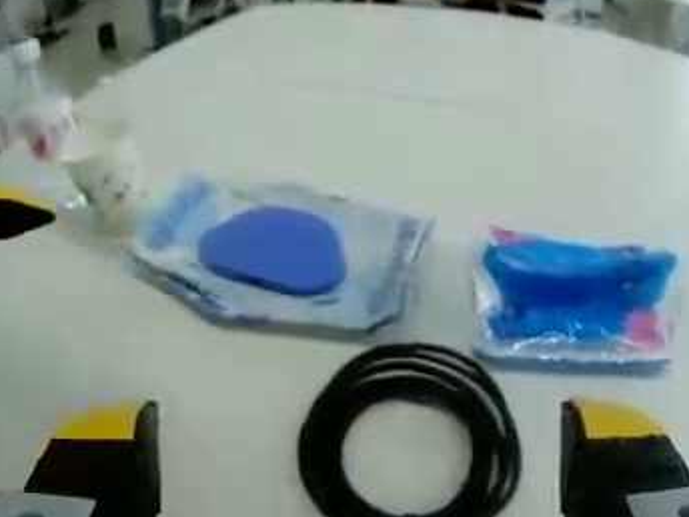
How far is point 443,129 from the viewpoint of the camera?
436 mm

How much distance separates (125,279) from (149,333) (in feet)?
0.210

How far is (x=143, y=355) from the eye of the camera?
0.825 feet

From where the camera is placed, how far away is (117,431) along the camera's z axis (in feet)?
0.283

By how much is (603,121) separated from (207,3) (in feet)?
9.744

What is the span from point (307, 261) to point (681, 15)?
125.44 inches

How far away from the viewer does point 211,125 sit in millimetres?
484

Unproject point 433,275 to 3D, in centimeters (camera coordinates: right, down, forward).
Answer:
(6.1, 1.2, 28.8)

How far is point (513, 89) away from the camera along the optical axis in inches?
20.39

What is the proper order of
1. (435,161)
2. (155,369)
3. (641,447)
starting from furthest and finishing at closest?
(435,161), (155,369), (641,447)

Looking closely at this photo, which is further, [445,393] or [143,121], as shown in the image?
[143,121]

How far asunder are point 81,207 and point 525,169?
17.67 inches

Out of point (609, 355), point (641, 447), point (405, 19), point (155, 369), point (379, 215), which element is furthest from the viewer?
point (405, 19)

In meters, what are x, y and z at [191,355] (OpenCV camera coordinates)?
(-0.096, 0.062, 0.251)

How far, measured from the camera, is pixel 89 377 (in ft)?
0.780

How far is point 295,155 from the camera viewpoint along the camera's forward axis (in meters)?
0.415

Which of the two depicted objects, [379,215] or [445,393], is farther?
[379,215]

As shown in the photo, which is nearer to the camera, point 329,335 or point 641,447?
point 641,447

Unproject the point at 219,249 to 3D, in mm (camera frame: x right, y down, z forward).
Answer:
(-93, -6, 306)

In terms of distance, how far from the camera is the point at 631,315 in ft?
0.744

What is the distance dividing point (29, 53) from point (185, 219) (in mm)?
230

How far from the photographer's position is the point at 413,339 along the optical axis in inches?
9.87

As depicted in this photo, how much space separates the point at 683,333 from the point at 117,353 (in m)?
0.387
